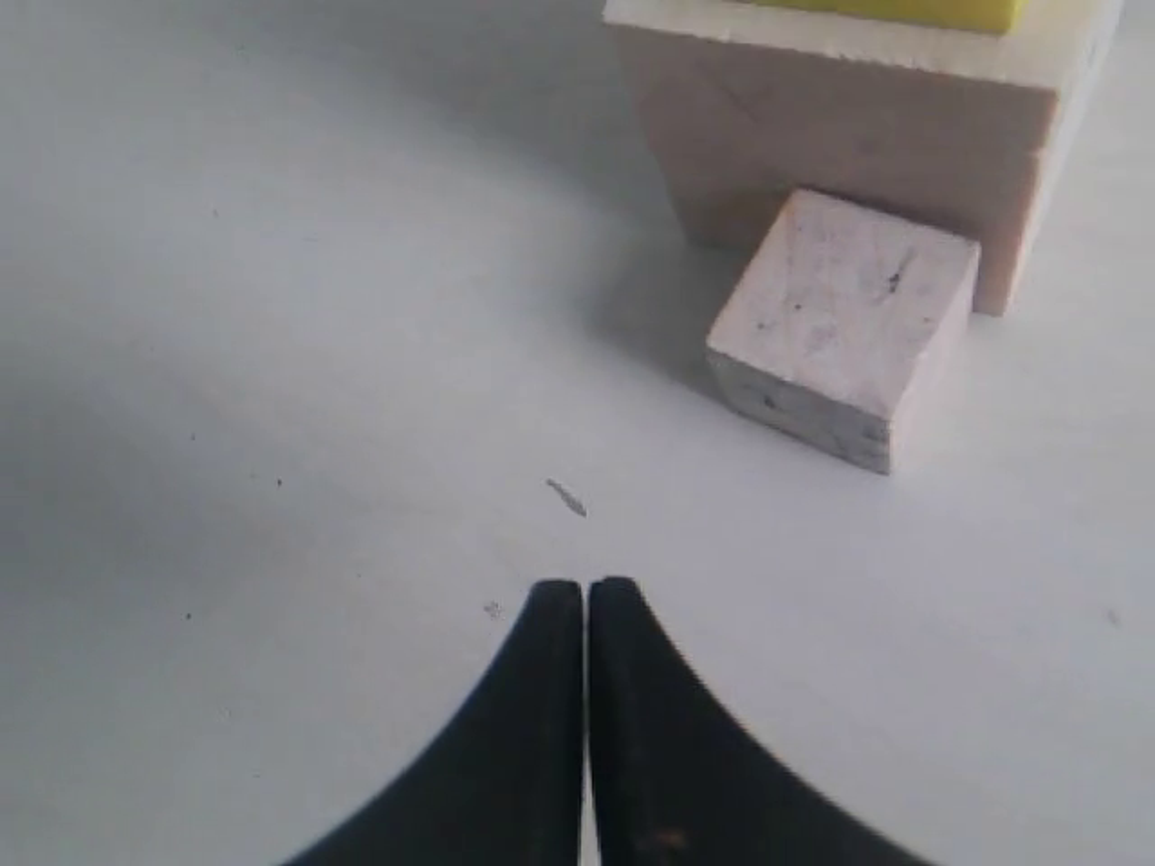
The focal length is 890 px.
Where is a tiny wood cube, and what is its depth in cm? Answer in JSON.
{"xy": [840, 325], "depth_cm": 17.1}
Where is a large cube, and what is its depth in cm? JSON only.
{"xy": [941, 127], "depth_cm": 14.9}
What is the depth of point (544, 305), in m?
0.244
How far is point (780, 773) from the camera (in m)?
0.073
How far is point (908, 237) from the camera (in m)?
0.173
